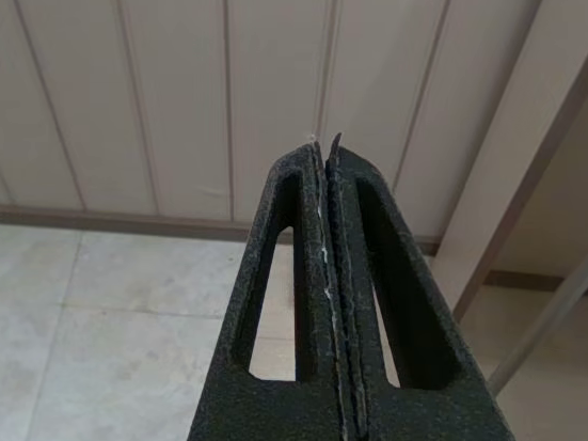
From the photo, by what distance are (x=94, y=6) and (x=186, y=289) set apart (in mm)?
462

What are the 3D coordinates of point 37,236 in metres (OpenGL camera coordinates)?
(-0.407, -0.025, -1.079)

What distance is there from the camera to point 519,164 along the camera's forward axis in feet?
2.281

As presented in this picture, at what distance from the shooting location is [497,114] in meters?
0.807

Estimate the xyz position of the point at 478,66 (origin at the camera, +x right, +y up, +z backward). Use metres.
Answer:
(0.209, 0.175, -0.786)

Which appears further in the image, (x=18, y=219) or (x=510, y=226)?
(x=18, y=219)

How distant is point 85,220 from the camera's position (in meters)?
1.085

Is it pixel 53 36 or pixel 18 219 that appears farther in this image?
pixel 18 219

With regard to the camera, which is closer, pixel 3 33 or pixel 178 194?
pixel 3 33

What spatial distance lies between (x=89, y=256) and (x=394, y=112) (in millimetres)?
527

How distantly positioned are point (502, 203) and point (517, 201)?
0.036 meters

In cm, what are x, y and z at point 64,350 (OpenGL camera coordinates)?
(-33.1, -18.8, -98.8)

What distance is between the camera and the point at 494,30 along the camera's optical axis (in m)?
0.741

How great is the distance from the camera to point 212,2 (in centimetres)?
73.0

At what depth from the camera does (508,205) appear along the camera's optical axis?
0.727 meters

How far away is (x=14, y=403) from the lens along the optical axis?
950mm

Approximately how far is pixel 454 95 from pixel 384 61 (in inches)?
3.97

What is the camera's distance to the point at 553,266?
1083 mm

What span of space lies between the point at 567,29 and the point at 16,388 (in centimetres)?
82.7

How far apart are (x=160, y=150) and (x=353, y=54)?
1.023 feet

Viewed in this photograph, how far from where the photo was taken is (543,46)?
658 millimetres
